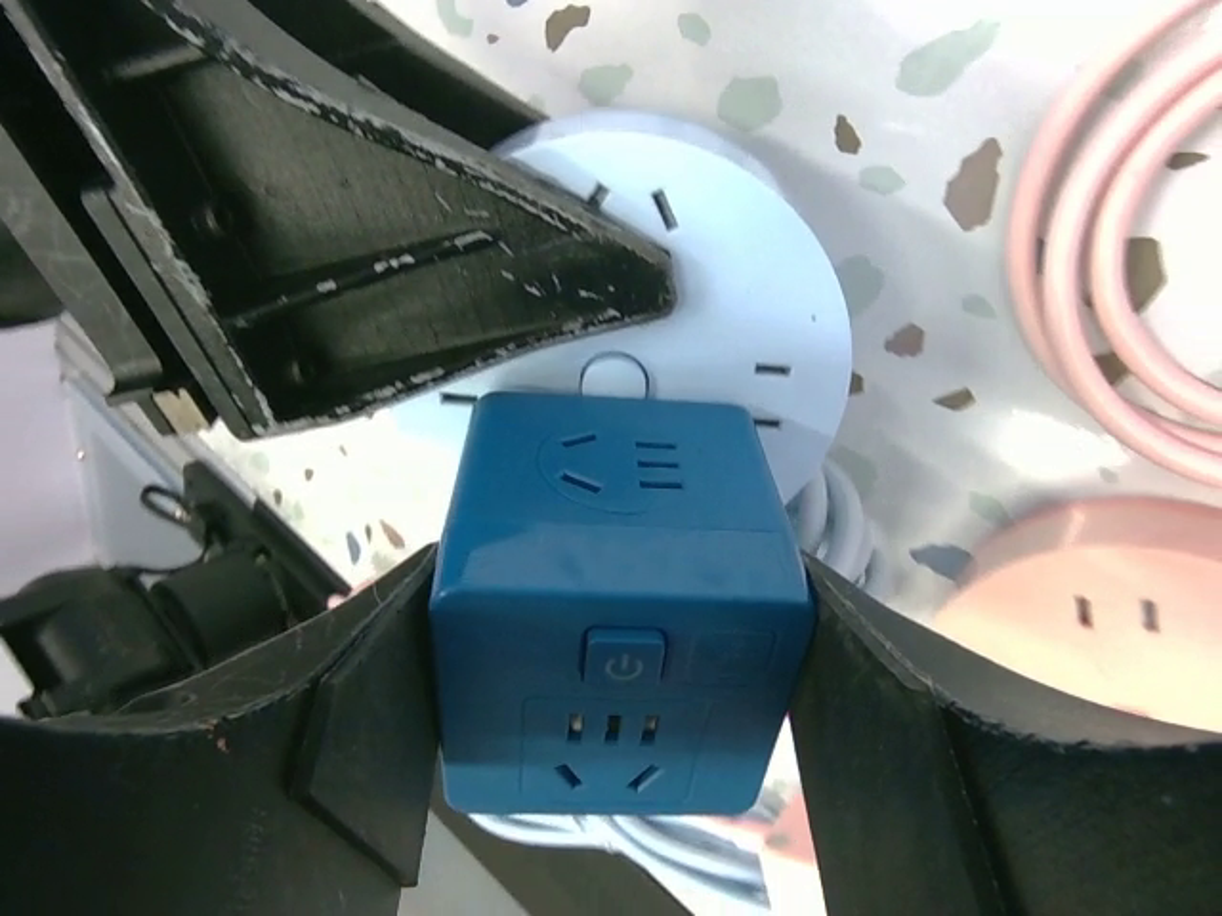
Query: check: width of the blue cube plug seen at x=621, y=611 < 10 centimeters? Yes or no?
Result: yes
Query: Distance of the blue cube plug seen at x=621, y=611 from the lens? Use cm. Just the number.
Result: 11.1
